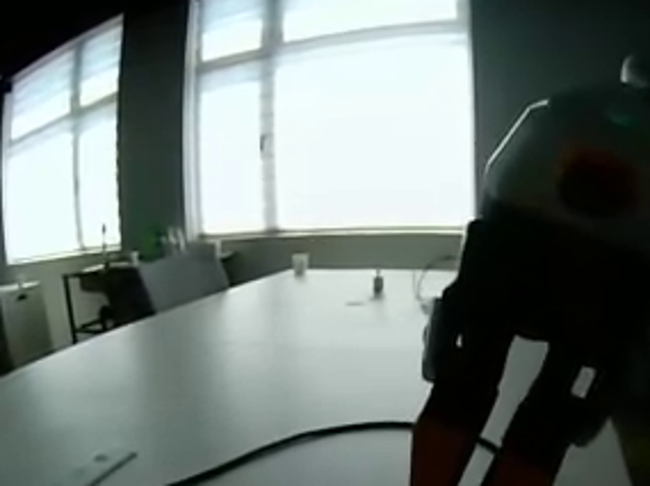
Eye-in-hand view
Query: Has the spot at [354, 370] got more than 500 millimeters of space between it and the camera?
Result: Yes.
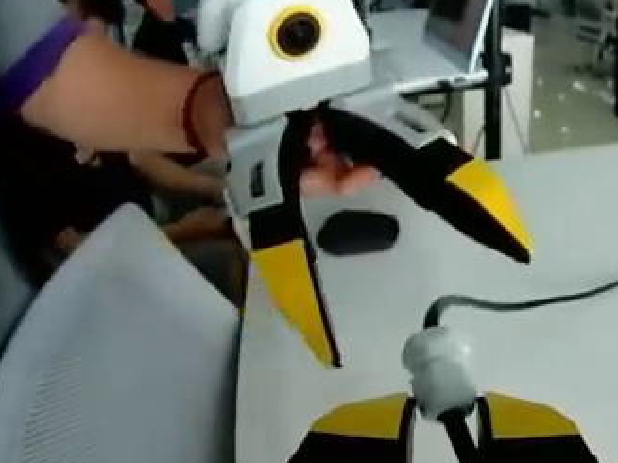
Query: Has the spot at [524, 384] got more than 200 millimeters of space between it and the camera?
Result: Yes.
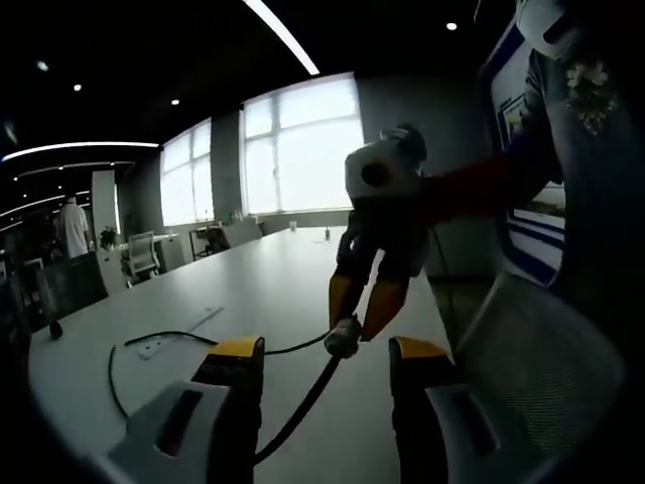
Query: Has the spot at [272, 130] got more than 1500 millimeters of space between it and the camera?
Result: Yes.
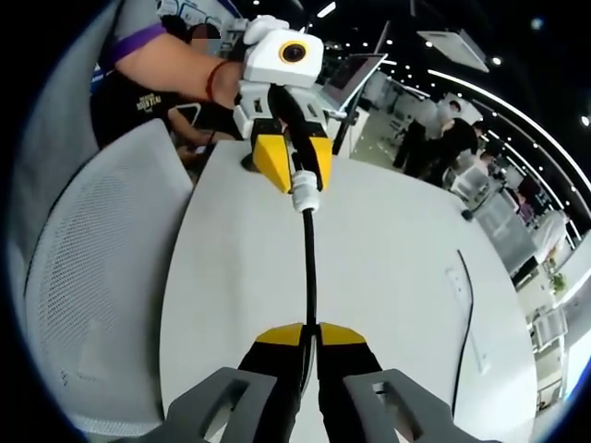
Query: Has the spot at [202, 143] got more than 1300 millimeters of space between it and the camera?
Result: No.
